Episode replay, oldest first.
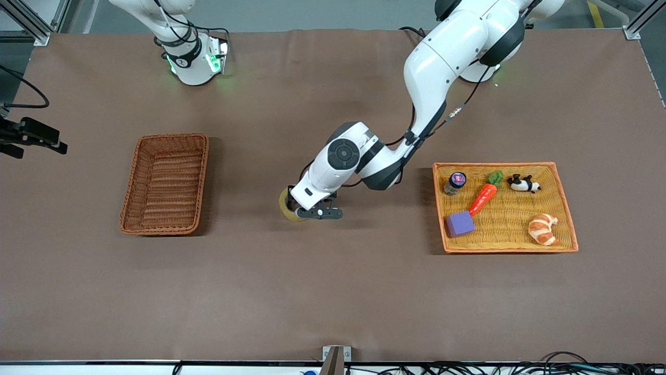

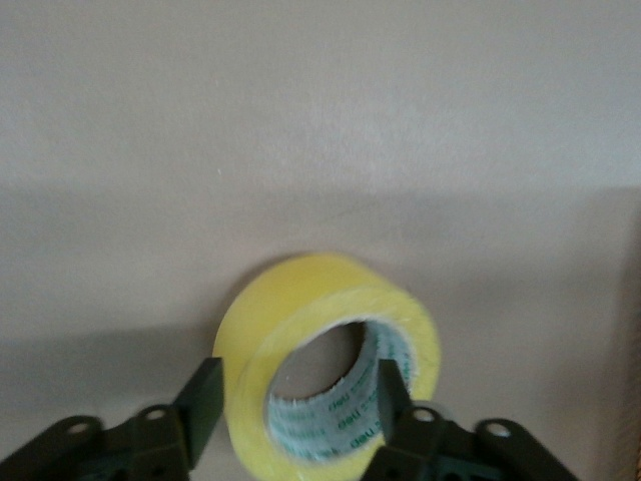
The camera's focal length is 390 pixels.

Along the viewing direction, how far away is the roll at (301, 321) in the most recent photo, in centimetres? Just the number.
17.2
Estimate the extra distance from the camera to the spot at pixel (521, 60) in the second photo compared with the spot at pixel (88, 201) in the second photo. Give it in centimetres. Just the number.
6.9
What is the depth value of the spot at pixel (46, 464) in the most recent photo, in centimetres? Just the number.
9.2
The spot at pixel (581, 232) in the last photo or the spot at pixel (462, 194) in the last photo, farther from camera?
spot at pixel (581, 232) in the last photo
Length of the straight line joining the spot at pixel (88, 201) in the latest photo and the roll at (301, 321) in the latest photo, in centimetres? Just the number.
11.6
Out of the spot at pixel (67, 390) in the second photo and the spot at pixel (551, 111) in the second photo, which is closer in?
spot at pixel (67, 390) in the second photo
